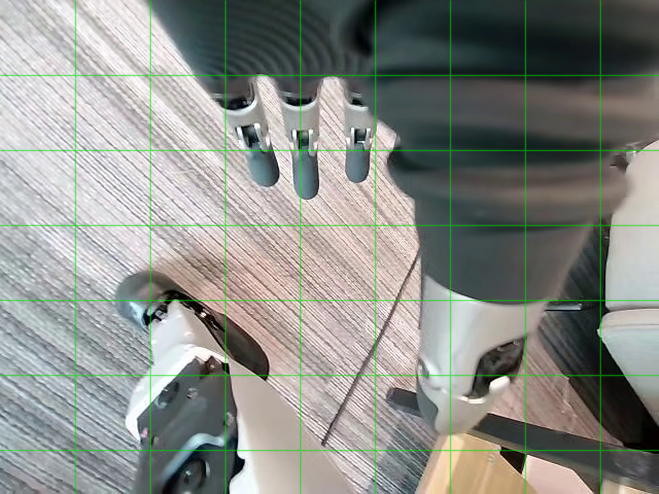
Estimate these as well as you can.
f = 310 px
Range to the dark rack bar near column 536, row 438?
approx. 25.8 cm
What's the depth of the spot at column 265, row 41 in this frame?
approx. 6.2 cm
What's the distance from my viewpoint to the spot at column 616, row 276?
approx. 51.8 cm
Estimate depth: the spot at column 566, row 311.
approx. 69.2 cm
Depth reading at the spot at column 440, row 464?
approx. 32.4 cm
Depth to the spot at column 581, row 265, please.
approx. 68.8 cm
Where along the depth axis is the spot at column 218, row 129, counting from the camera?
approx. 41.6 cm
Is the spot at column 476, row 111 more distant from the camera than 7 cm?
no
